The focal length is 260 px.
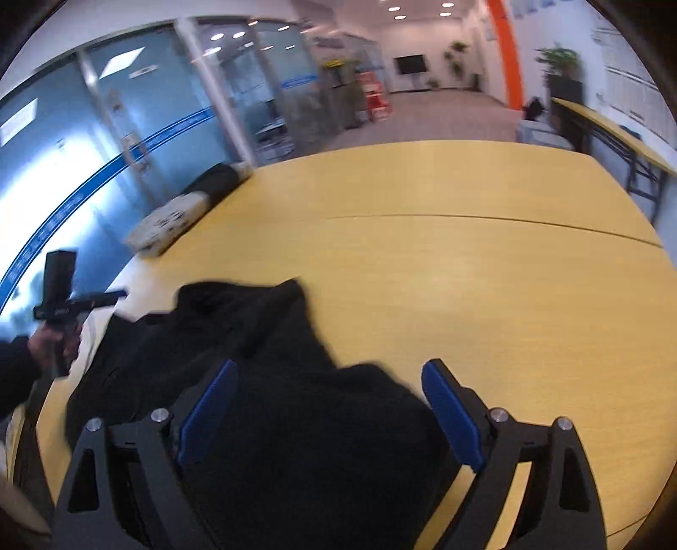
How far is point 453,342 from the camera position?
0.780ft

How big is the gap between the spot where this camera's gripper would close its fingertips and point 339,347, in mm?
153

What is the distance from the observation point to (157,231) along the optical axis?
644 mm

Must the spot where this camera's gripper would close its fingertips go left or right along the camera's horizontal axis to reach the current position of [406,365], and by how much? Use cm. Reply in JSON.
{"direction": "right", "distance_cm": 7.5}

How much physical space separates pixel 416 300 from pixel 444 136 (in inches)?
132.44

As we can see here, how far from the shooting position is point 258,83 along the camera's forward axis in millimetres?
2320

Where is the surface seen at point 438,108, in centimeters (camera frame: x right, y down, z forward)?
(209.4, -344.5, 372.1)

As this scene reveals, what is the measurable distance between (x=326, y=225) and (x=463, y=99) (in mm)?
6102

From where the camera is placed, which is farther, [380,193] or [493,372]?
[380,193]

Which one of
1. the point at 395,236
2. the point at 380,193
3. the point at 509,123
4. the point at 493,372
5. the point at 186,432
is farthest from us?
the point at 509,123

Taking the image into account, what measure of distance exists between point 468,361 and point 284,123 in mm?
3423

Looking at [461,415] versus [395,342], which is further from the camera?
[395,342]

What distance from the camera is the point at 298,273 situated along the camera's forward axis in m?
0.386

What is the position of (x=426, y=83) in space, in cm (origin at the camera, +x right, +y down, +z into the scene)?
(259.0, -543.3, 490.1)

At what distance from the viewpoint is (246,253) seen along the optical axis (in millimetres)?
479

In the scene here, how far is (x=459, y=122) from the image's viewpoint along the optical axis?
295.1cm

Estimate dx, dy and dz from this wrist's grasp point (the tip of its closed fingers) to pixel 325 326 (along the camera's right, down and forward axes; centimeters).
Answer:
(-0.5, 0.8, 17.5)

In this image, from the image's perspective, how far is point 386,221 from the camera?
1.352 ft

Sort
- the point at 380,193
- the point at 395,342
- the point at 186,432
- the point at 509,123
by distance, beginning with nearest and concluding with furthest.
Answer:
1. the point at 186,432
2. the point at 395,342
3. the point at 380,193
4. the point at 509,123

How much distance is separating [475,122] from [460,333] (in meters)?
4.140

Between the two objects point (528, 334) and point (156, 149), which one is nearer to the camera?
point (528, 334)

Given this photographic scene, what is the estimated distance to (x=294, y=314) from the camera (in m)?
0.300

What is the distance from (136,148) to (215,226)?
4.931ft

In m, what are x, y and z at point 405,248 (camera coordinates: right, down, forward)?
(0.110, -0.058, 0.354)

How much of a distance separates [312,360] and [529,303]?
255 millimetres

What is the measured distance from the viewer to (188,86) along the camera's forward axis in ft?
4.877

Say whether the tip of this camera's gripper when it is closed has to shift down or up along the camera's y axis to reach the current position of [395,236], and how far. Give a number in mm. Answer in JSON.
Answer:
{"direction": "up", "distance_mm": 117}
